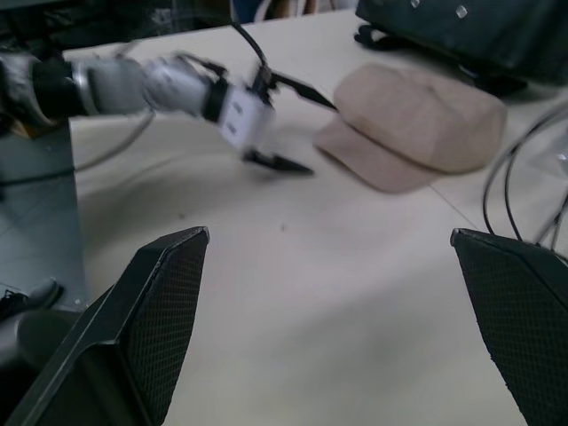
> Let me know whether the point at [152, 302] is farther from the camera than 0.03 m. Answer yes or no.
yes
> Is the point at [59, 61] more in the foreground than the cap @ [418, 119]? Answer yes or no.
yes
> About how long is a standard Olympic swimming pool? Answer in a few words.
50 metres
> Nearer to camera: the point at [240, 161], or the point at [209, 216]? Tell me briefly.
The point at [209, 216], I think.
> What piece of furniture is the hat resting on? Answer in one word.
Table
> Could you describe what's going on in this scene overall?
A pale work surface is seen between two dark, textured gripper fingers. A blurry white and black robot arm reaches in from the left, close to a brownish-beige cap. A dark case-like object sits behind the cap, and some dark cables hang on the right.
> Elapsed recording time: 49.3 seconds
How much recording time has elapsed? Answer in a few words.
49.3 seconds
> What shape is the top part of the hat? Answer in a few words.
Rounded, like a dome
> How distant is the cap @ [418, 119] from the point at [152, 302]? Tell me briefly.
About 0.442 m.
